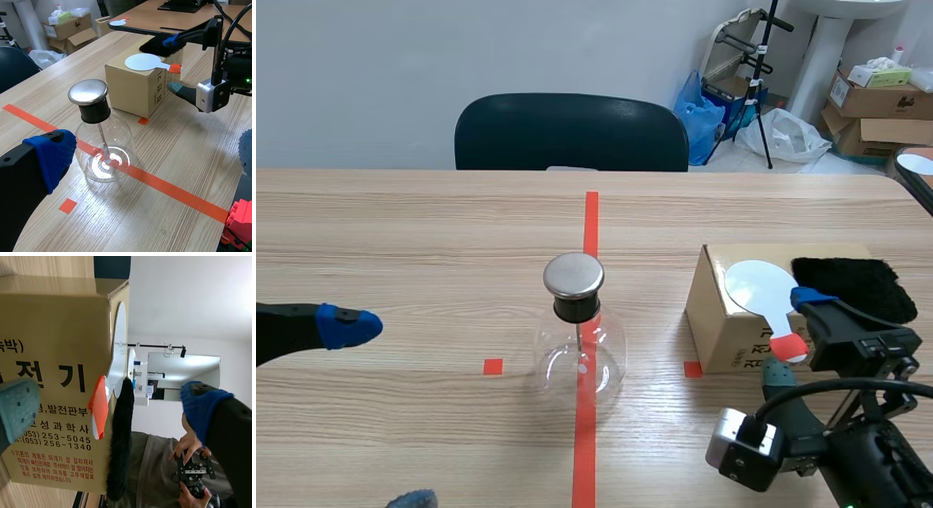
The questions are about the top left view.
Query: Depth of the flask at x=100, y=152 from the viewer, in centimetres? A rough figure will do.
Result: I'd estimate 29 cm.
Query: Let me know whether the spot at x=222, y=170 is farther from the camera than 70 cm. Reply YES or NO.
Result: NO
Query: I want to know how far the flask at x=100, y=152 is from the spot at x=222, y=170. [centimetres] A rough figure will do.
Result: 20 cm
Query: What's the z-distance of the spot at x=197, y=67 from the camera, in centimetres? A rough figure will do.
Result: 56 cm or so.
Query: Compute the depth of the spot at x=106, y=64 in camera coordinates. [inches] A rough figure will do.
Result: Looks like 16 in.
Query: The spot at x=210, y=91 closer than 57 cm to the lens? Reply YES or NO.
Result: YES
